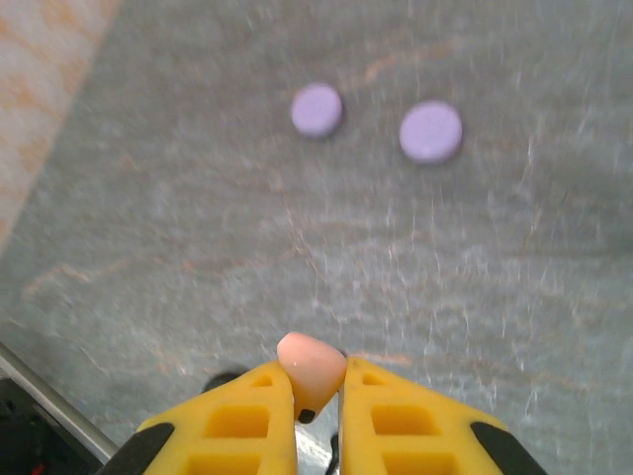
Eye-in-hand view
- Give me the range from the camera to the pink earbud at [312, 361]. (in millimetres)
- 82 millimetres
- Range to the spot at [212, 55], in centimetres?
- 46.1 centimetres
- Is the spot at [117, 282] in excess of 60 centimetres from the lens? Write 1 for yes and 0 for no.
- 0
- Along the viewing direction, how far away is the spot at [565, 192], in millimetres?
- 273 millimetres
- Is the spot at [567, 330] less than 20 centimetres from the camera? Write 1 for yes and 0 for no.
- 0
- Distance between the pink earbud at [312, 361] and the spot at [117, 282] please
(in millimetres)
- 417 millimetres
